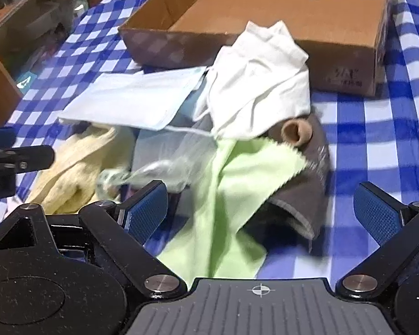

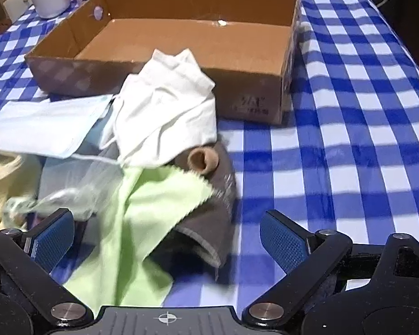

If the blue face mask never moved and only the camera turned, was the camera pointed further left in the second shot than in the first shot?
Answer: No.
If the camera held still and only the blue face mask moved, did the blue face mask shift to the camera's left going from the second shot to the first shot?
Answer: No.
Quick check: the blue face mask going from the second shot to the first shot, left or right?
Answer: Right.
